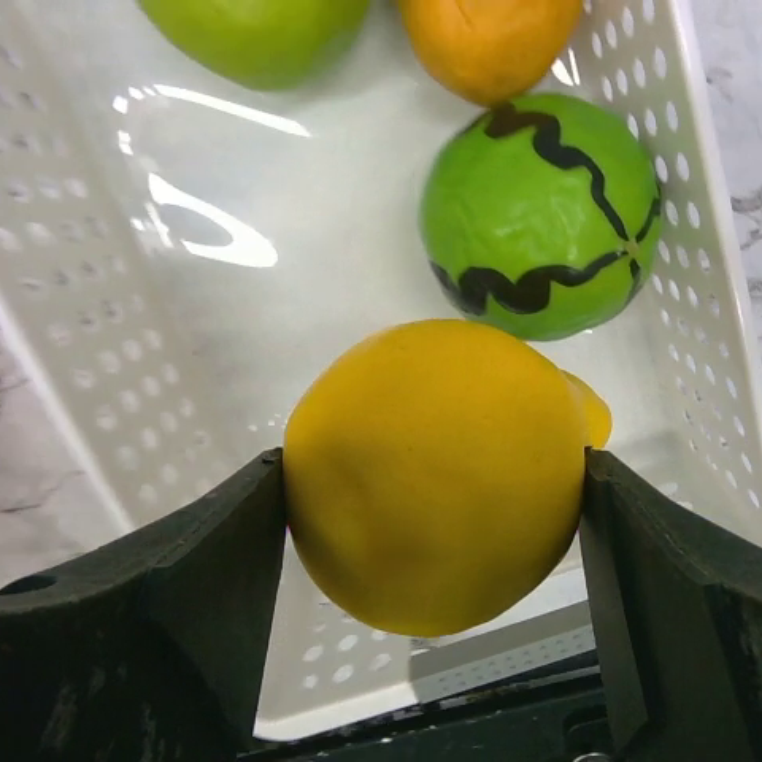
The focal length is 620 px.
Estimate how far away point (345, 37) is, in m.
0.194
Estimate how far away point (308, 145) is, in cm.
24.0
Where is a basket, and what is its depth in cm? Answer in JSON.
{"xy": [181, 237], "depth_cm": 24.8}
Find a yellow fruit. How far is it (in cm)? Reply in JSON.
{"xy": [435, 459], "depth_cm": 11.6}
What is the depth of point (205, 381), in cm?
26.4
